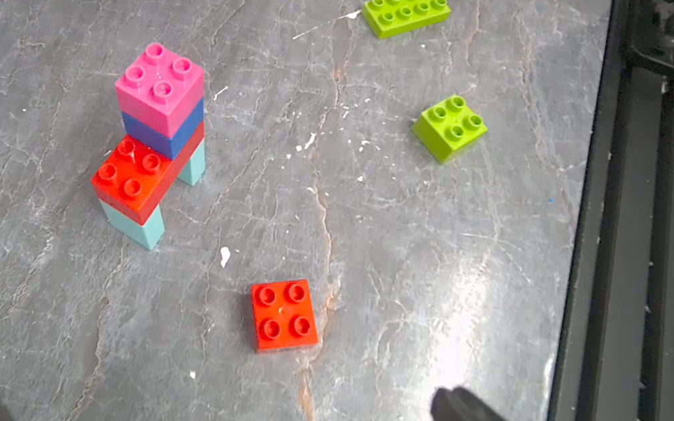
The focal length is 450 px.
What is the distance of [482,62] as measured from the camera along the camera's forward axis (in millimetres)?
383

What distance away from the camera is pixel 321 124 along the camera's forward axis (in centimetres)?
32.7

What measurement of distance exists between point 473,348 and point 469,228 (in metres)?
0.069

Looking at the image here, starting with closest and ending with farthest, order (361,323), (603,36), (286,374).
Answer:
(286,374)
(361,323)
(603,36)

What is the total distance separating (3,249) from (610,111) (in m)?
0.432

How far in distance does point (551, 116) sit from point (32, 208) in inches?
14.53

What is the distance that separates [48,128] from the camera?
0.893 feet

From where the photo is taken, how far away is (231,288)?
267mm

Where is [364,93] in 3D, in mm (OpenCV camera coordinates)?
(17, -83, 346)

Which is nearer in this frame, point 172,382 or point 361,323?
point 172,382

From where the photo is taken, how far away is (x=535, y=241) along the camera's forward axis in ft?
1.083

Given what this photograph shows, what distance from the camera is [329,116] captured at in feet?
1.087

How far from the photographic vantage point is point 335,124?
1.081 ft

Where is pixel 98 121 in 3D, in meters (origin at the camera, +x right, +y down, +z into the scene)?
(-0.167, -0.057, 0.284)

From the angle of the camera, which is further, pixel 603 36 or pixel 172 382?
pixel 603 36

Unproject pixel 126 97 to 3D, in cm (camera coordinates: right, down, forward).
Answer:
(-10.0, -5.0, 19.4)

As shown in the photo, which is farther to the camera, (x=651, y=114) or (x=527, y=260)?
(x=651, y=114)

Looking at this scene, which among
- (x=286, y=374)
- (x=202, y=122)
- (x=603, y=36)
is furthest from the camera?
(x=603, y=36)

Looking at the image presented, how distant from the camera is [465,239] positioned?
1.045 feet

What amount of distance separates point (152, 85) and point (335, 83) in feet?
0.570

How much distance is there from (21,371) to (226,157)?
169 mm

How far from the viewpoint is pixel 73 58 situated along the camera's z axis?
0.971 feet

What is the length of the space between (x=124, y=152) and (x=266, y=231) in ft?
0.336
